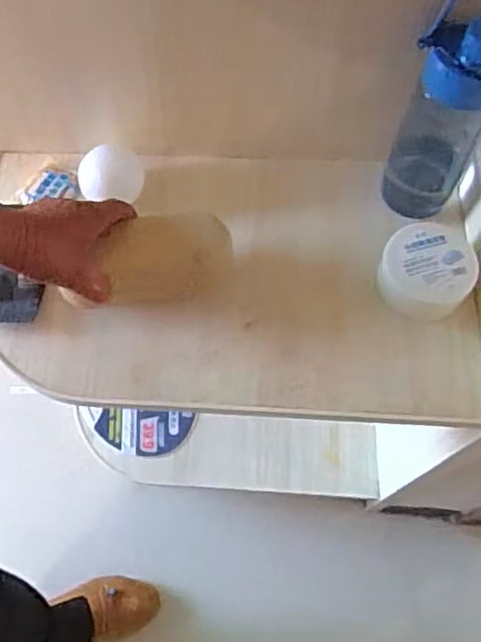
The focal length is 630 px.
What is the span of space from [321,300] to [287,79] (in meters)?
0.217

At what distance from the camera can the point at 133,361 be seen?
0.595 metres

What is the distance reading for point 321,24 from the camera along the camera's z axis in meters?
0.520

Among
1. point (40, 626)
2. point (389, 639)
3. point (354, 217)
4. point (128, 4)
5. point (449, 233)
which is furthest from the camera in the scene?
point (389, 639)

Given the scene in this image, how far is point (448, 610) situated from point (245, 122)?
2.751 ft

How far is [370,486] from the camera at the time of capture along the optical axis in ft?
3.325

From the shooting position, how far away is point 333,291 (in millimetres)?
625

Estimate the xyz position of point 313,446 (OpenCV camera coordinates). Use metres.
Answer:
(0.115, 0.196, 1.048)

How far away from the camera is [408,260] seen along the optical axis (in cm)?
58.0

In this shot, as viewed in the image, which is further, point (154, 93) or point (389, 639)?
point (389, 639)

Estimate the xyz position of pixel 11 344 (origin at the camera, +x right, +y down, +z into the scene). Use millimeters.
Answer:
(-216, 22, 593)

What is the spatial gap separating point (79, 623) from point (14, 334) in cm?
59.7

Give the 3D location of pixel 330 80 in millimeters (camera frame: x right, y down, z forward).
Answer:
(86, -229, 586)

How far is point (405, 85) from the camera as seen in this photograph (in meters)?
0.577

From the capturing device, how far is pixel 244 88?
60.5cm

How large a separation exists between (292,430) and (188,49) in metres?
0.667

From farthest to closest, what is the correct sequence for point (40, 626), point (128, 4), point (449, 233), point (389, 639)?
point (389, 639) → point (40, 626) → point (449, 233) → point (128, 4)

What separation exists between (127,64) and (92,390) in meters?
0.309

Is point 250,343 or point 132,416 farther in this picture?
point 132,416

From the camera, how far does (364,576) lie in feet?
3.618

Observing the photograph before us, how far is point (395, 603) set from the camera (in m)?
1.081

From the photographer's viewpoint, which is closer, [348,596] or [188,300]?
[188,300]
